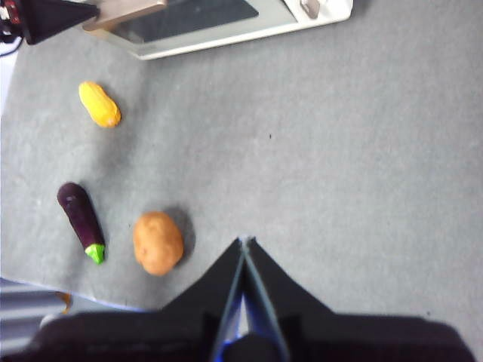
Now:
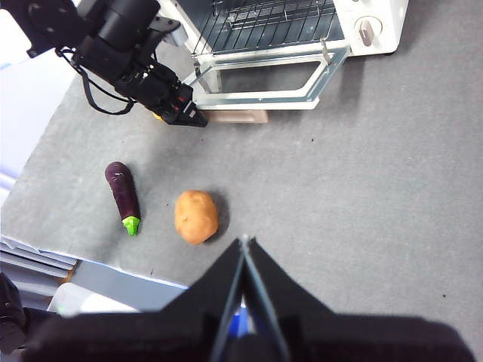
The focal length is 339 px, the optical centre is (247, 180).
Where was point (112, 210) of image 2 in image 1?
[75, 236]
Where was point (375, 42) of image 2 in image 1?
[323, 11]
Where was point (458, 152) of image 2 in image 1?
[433, 139]
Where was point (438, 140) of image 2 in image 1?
[409, 126]
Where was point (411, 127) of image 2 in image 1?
[377, 112]
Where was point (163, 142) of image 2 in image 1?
[113, 151]
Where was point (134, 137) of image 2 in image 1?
[83, 148]
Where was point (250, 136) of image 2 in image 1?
[203, 137]
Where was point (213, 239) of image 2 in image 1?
[181, 263]
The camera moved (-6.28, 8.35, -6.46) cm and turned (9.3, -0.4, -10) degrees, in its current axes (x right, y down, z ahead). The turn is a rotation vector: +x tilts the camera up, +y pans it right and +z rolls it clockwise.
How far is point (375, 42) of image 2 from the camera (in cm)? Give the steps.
Match in image 1: (323, 11)
Lens distortion: small
Without the rotation = (323, 11) rotated by (-9.3, 0.4, 10) degrees = (343, 89)
Disparity in y = 89 - 42 = 47 px
Pixels from centre = 89 - 180 = -91 px
Depth = (focal length · move down - pixels from centre · move ahead) / disparity = (339 · 8.35 - (-91) · (-6.46)) / 47 = (2830.65 - 587.86) / 47 = 2242.79 / 47 = 47.7 cm
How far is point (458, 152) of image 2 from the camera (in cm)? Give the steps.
Match in image 1: (433, 139)
Lens distortion: small
Without the rotation = (433, 139) rotated by (-9.3, 0.4, 10) degrees = (436, 227)
Disparity in y = 227 - 152 = 75 px
Pixels from centre = 227 - 180 = 47 px
Depth = (focal length · move down - pixels from centre · move ahead) / disparity = (339 · 8.35 - 47 · (-6.46)) / 75 = (2830.65 - (-303.62)) / 75 = 3134.27 / 75 = 41.8 cm
